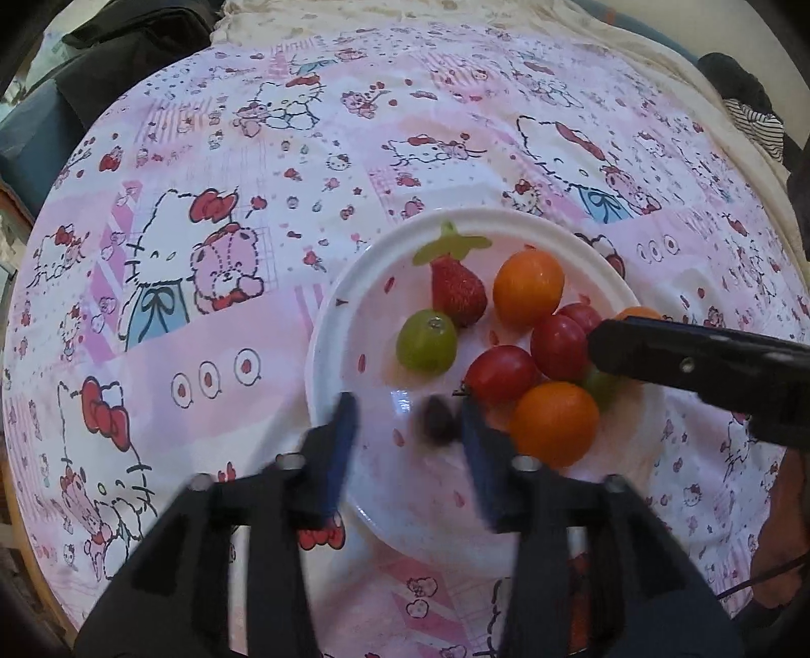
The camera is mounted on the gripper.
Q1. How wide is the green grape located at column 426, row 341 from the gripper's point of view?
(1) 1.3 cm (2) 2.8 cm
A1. 2

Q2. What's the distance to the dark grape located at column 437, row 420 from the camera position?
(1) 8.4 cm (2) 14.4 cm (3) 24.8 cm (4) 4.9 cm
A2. 2

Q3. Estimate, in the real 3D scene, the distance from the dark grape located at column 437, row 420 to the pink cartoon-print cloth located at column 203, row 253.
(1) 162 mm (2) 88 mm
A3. 1

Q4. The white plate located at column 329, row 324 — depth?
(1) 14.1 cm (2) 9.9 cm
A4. 1

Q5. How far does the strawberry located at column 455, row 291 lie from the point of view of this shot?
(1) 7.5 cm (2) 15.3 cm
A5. 2

